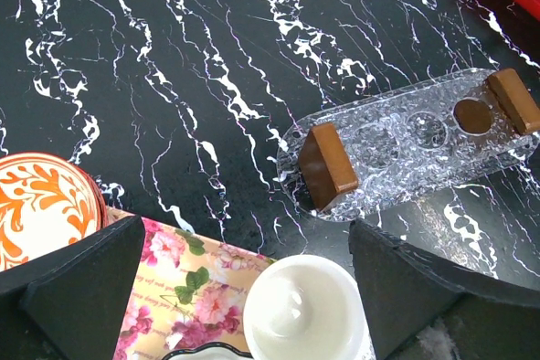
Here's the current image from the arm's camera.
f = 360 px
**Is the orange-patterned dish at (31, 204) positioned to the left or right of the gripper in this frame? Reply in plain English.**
Horizontally, the orange-patterned dish at (31, 204) is offset from the gripper to the left.

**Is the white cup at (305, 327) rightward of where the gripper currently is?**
Yes.

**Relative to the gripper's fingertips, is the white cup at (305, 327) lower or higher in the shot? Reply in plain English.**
The white cup at (305, 327) is lower in the shot.

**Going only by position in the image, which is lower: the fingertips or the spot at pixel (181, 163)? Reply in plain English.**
In the image, the fingertips appear lower than the spot at pixel (181, 163).

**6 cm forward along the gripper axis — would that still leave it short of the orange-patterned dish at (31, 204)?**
Yes.

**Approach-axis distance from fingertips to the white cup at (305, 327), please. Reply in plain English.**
Only counting the approach direction, the white cup at (305, 327) is forward of the fingertip plane by 0.5 in.

